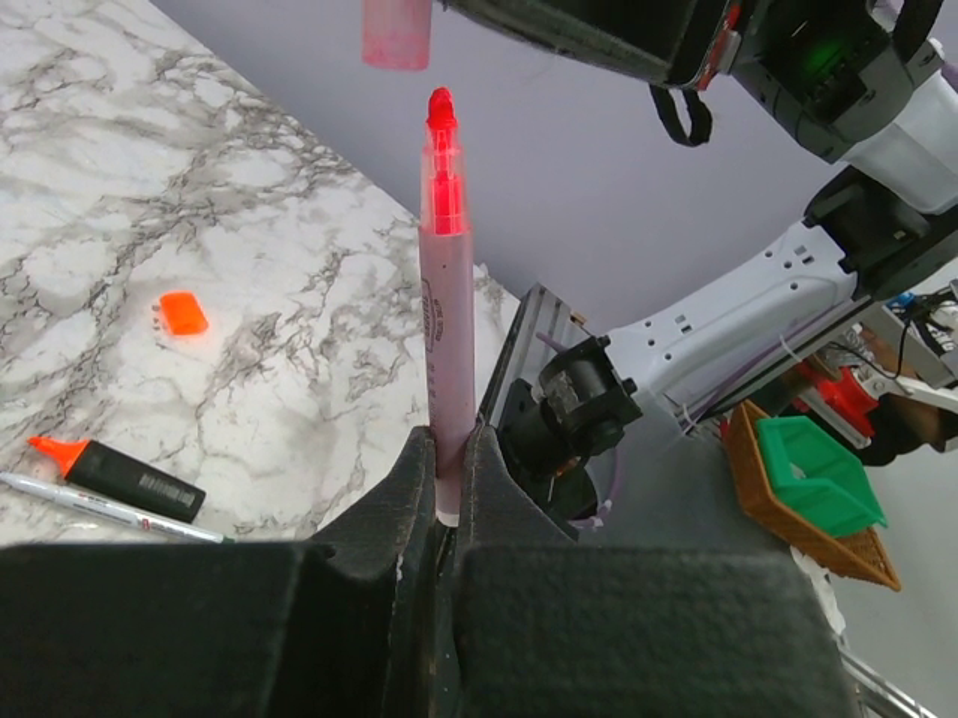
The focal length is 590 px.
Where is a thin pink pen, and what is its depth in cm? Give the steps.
Pixel: (448, 299)
Edges: (423, 307), (474, 305)
Size in pixels = sqrt((474 - 423)^2 + (307 - 305)^2) = 51 px
Real size ≈ 1.1 cm
Depth = focal length * real size / size in pixels = 590 * 1.1 / 51 = 12.7 cm
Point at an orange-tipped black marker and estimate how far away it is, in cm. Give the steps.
Pixel: (117, 477)
Edges: (106, 497), (122, 454)
Size in pixels = sqrt((122 - 106)^2 + (497 - 454)^2) = 46 px
Real size ≈ 2.6 cm
Depth = focal length * real size / size in pixels = 590 * 2.6 / 46 = 33.3 cm
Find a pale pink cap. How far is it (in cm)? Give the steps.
Pixel: (397, 33)
Edges: (362, 35), (430, 35)
Size in pixels = 430 - 362 = 68 px
Real size ≈ 1.2 cm
Depth = focal length * real size / size in pixels = 590 * 1.2 / 68 = 10.4 cm
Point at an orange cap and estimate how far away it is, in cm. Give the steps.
Pixel: (181, 314)
Edges: (171, 292), (191, 334)
Size in pixels = sqrt((191 - 171)^2 + (334 - 292)^2) = 47 px
Real size ≈ 3.7 cm
Depth = focal length * real size / size in pixels = 590 * 3.7 / 47 = 46.4 cm
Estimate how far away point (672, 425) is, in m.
0.844
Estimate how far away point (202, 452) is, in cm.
39.9
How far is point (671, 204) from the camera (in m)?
0.729
